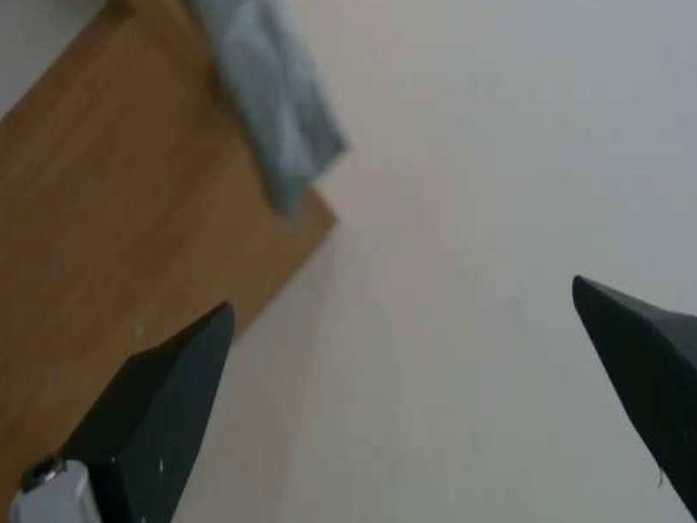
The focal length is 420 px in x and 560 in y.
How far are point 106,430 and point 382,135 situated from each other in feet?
1.400

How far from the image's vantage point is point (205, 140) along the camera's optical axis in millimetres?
244

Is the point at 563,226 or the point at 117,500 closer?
the point at 117,500

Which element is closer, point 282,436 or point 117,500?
point 117,500

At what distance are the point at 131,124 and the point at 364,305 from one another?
29.3 cm

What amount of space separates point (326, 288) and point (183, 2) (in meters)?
0.290

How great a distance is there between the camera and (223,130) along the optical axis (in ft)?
0.813

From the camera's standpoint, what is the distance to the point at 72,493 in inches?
2.64

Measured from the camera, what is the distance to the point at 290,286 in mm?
478

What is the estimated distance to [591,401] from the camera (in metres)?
0.398

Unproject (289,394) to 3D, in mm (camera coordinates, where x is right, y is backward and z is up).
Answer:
(-63, -463, -109)

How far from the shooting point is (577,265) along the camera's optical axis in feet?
1.363

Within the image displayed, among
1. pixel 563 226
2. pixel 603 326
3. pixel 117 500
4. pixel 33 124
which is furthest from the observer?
pixel 563 226

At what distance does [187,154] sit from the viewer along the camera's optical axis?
9.52 inches

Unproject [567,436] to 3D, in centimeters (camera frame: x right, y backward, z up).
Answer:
(21.6, -39.9, -12.9)

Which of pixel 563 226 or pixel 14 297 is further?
pixel 563 226

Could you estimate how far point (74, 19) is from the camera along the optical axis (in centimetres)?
16.8

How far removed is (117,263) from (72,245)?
0.034 metres

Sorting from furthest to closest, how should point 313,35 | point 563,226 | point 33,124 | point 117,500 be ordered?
1. point 313,35
2. point 563,226
3. point 33,124
4. point 117,500

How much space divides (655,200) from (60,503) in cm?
49.8

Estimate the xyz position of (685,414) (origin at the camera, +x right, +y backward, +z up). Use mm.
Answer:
(69, -81, -23)

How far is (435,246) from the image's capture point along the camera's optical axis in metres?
0.449

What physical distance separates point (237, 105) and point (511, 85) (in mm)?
353
